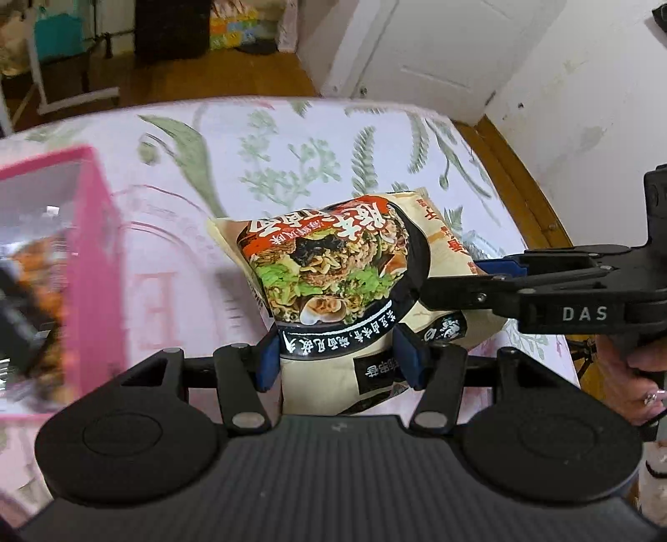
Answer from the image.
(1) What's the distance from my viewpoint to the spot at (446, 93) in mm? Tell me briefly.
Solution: 1373mm from the camera.
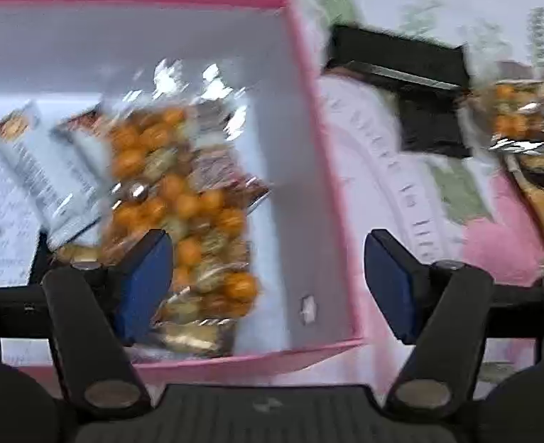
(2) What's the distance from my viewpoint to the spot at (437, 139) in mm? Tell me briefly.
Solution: 393mm from the camera.
